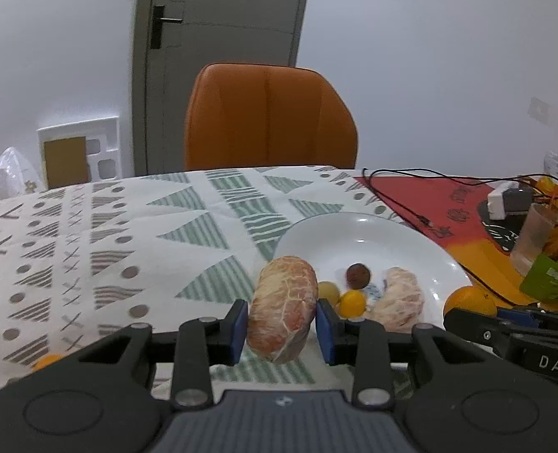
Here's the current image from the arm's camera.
Q: depth from camera for the spot at pixel <463, 242>
Answer in a sentence.
A: The camera sees the spot at pixel <463, 242> at a depth of 43.1 cm.
Q: From where this photo was taken, how far away is the spot at pixel <179, 256>? Answer in a sentence.
A: Relative to the camera, the spot at pixel <179, 256> sits at a depth of 30.2 cm.
Q: What depth would a depth sensor at the camera report for the spot at pixel <484, 235>? Answer in a sentence.
A: The camera sees the spot at pixel <484, 235> at a depth of 46.0 cm.
Q: Report the point-to-point distance between the peeled segment at <282, 313> and the spot at pixel <484, 235>. Answer in a sentence.
A: As the crow flies, the peeled segment at <282, 313> to the spot at pixel <484, 235> is 48.7 cm.
Q: What is the true 3D distance from the spot at pixel <456, 177> to the spot at pixel <90, 248>? Answer in a sentence.
A: Taking depth into account, the spot at pixel <456, 177> and the spot at pixel <90, 248> are 78.3 cm apart.
Q: Give me the range from the camera to the peeled segment at <282, 313>. Answer in a sentence.
A: The estimated depth of the peeled segment at <282, 313> from the camera is 13.1 cm.
Q: between the spot at pixel <456, 177> and the spot at pixel <90, 248> which is further from camera
Answer in a sentence.
A: When the spot at pixel <456, 177> and the spot at pixel <90, 248> are compared by camera distance, the farther is the spot at pixel <456, 177>.
